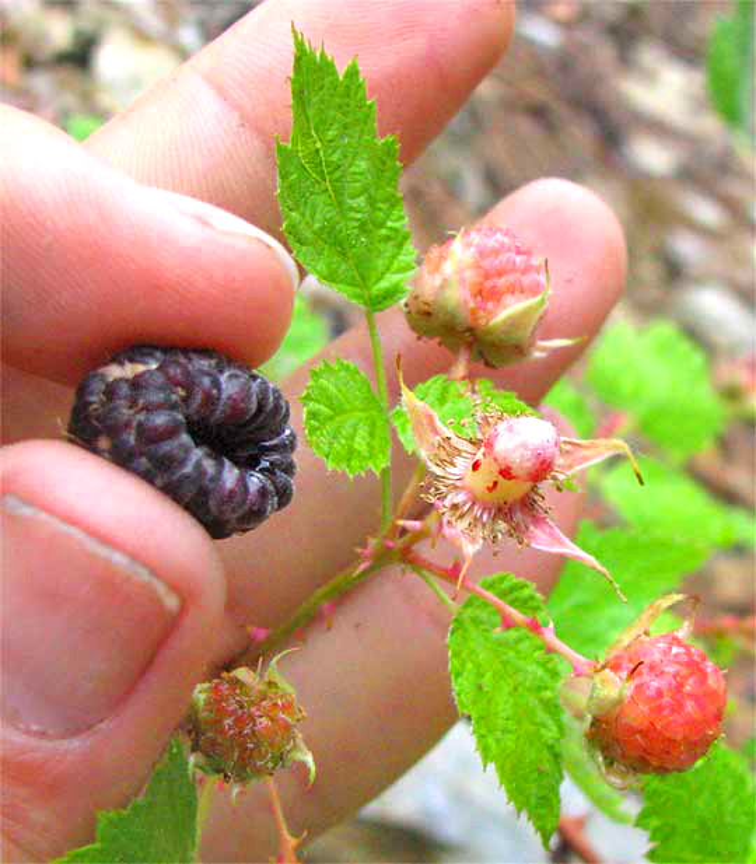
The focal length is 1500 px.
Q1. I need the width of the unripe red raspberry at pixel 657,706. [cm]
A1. 1.0 centimetres

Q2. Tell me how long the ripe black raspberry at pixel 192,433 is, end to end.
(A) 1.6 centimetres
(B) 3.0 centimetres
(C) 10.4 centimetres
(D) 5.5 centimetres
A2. A

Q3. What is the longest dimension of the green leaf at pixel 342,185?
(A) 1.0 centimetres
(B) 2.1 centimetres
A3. B

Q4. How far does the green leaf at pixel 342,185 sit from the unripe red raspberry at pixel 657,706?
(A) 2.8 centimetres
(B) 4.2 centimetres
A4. B

